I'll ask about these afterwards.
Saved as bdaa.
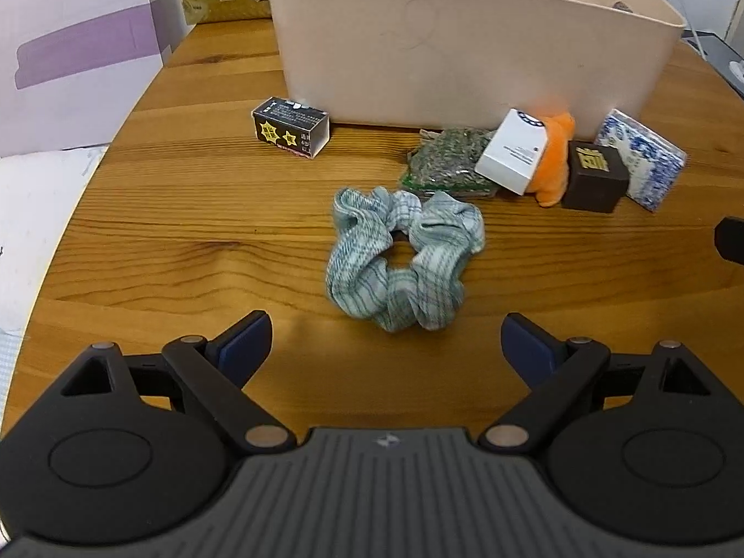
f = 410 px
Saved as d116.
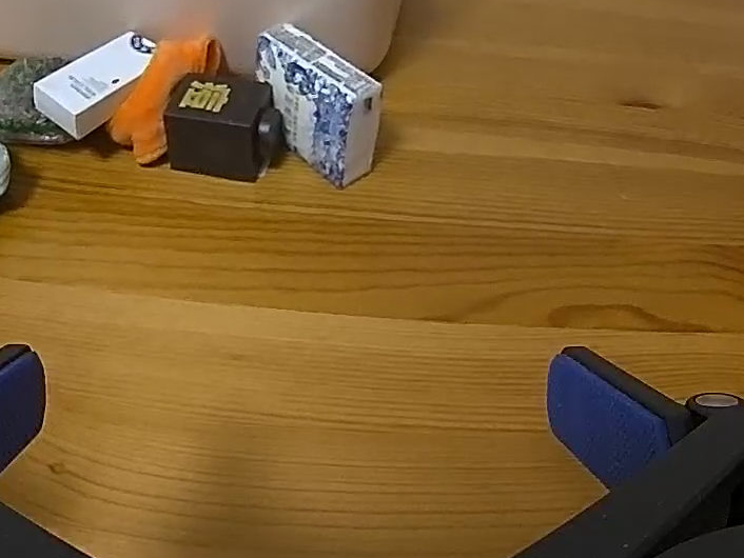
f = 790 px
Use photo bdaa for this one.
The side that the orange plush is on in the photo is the right.
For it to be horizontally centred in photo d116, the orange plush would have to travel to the right.
